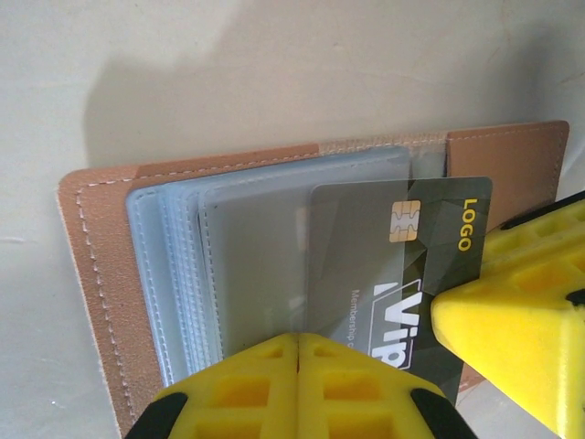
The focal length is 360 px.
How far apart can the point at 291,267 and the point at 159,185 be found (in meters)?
0.035

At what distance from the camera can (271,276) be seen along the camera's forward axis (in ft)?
0.276

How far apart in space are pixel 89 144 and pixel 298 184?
4.4 centimetres

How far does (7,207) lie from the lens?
2.73 inches

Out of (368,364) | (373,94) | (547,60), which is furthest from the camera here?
(547,60)

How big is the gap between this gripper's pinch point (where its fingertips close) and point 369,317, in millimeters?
22

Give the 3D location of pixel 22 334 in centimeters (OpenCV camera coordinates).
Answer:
(-5.8, 2.5, 7.7)

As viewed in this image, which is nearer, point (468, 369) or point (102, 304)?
point (102, 304)

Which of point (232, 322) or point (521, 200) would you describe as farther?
point (521, 200)

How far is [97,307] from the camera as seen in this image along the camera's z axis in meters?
0.078

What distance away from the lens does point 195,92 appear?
7.9cm

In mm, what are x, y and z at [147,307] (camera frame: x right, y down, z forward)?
(-32, 20, 80)

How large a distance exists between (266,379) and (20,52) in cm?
7.6

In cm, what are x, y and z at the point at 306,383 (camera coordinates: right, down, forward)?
(0.3, 3.1, 6.7)

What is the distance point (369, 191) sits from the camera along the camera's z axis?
0.291 ft

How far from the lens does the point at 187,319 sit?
3.22 inches

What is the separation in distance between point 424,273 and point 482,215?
2.3 cm

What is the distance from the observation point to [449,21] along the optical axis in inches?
4.06

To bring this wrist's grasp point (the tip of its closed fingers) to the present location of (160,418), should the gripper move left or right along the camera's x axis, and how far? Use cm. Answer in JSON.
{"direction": "left", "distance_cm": 2.3}

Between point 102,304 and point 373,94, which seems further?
point 373,94

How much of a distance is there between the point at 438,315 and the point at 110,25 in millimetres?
107

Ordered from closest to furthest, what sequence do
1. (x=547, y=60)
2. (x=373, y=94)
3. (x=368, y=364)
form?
(x=368, y=364), (x=373, y=94), (x=547, y=60)

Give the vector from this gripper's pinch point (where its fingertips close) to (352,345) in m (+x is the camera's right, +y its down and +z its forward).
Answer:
(0.015, 0.001, 0.007)

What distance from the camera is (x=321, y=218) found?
0.281 feet

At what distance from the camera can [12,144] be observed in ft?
0.221

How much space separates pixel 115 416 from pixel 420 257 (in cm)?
8.9

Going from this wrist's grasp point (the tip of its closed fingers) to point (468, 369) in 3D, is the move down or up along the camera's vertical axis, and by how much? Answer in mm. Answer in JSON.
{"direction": "down", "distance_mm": 23}
